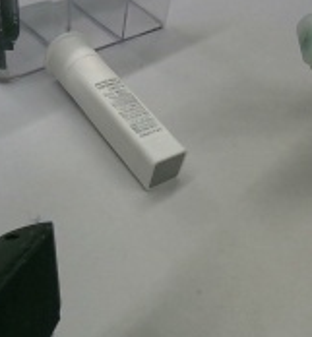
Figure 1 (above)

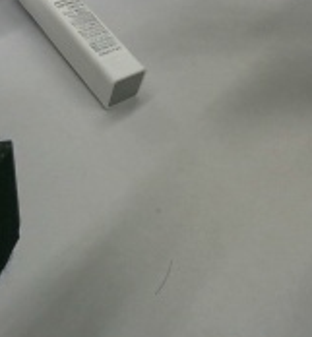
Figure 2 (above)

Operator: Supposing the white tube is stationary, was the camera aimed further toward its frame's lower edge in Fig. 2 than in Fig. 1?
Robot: yes
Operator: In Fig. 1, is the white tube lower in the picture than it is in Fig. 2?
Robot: yes
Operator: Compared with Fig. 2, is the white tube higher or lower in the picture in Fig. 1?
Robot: lower
